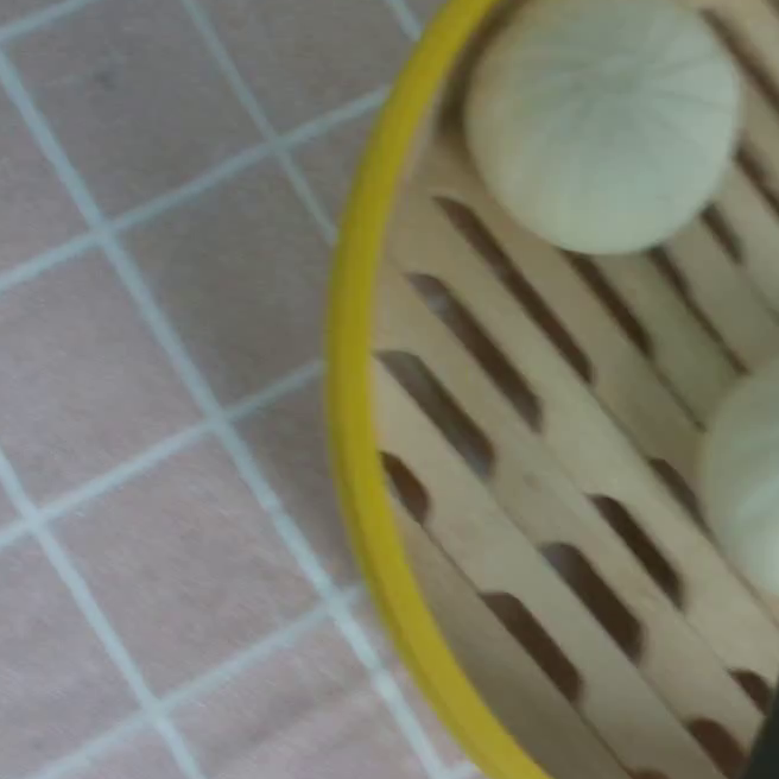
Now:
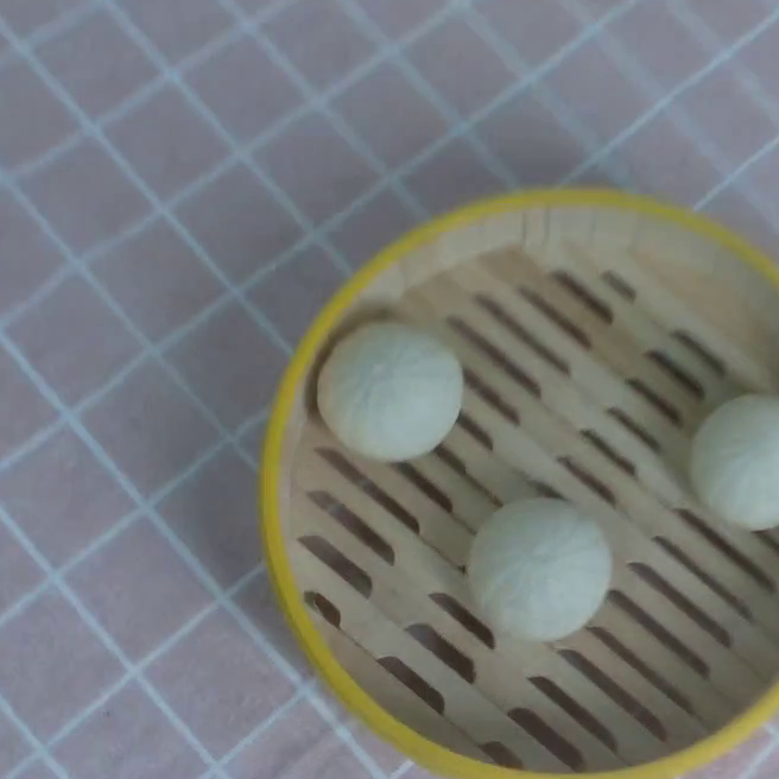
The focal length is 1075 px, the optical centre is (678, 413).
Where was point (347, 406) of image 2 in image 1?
[534, 128]
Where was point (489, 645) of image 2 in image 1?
[676, 602]
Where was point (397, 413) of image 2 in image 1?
[630, 160]
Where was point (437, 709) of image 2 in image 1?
[569, 696]
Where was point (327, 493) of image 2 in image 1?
[442, 282]
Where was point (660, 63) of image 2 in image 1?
out of view
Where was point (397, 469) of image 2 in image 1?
[572, 266]
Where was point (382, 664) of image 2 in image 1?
[489, 603]
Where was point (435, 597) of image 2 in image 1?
[599, 504]
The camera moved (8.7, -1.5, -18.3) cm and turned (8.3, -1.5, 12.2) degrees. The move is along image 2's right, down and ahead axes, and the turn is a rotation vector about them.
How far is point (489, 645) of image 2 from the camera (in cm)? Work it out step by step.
Same point in image 1: (676, 602)
Lens distortion: small
With the camera's turn undone = (676, 602) rotated by (-8.3, 1.5, -12.2) degrees = (763, 760)
Disparity in x = 763 - 489 = 274 px
Pixels from centre = 763 - 678 = 85 px
Depth = (focal length * move right - pixels from centre * move ahead) / disparity = (1075 * 8.7 - 85 * (-18.3)) / 274 = (9352.5 - (-1555.5)) / 274 = 10908 / 274 = 39.8 cm
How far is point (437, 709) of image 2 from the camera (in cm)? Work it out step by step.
Same point in image 1: (569, 696)
Lens distortion: small
With the camera's turn undone = (569, 696) rotated by (-8.3, 1.5, -12.2) degrees = (675, 883)
Disparity in x = 675 - 437 = 238 px
Pixels from centre = 675 - 678 = -3 px
Depth = (focal length * move right - pixels from centre * move ahead) / disparity = (1075 * 8.7 - (-3) * (-18.3)) / 238 = (9352.5 - 54.9) / 238 = 9297.6 / 238 = 39.1 cm
